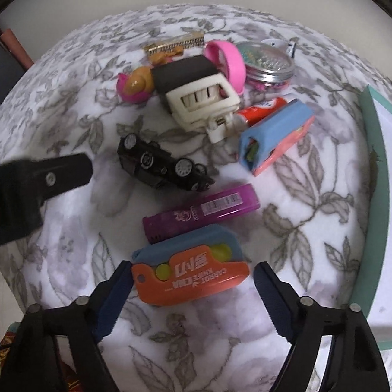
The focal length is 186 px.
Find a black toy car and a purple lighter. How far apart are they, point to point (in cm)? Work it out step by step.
Black toy car: pixel (162, 167), depth ≈ 11.0 cm
Purple lighter: pixel (201, 209), depth ≈ 12.1 cm
Difference in the image plane ≈ 3.5 cm
Depth difference = 12.1 − 11.0 = 1.1 cm
Straight-line distance = √(difference in the image plane² + depth difference²) = √(3.5² + 1.1²) = 3.7 cm
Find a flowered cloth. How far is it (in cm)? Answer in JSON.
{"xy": [304, 193], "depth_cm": 12.5}
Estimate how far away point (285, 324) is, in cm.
6.5
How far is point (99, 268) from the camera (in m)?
0.130
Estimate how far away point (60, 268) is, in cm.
13.4
